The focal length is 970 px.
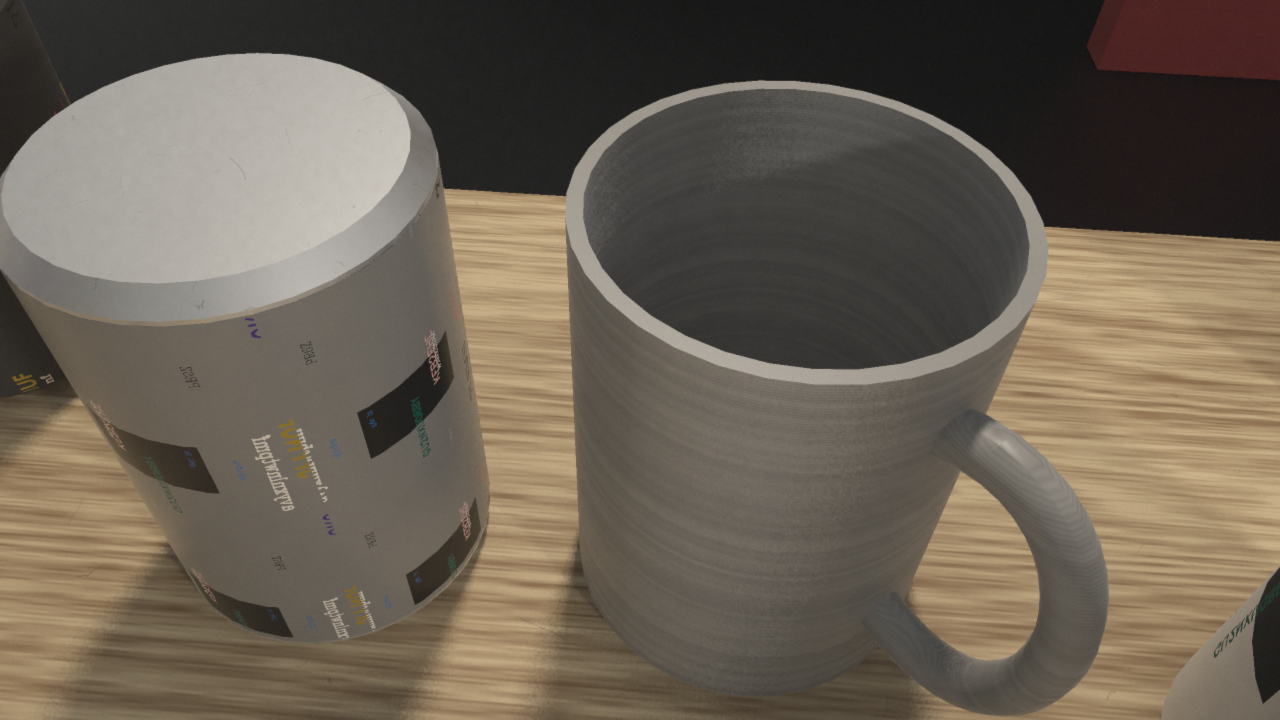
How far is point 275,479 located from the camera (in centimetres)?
17.3

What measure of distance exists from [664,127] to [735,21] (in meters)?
1.605

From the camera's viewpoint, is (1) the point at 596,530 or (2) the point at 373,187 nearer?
(2) the point at 373,187

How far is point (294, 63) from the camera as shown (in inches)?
7.28

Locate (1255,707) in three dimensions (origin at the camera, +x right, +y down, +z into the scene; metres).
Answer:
(0.108, 0.061, 0.169)

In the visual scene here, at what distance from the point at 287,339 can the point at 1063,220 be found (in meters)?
1.352

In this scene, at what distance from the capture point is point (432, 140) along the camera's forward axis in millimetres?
175

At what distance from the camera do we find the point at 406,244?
16.1cm

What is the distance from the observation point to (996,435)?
15.0 cm

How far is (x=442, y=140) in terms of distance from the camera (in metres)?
1.426

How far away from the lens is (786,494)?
158mm

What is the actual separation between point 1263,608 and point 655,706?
4.75 inches

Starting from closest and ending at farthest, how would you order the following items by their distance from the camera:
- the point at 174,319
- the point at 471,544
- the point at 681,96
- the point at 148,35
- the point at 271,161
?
the point at 174,319, the point at 271,161, the point at 681,96, the point at 471,544, the point at 148,35

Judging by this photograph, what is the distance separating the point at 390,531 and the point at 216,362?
0.061m

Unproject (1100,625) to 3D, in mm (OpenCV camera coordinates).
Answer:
(71, 41, 149)

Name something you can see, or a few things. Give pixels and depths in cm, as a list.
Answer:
- can (263, 330): 14.8 cm

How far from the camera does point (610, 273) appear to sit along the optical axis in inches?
7.91

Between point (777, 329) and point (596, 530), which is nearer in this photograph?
point (596, 530)
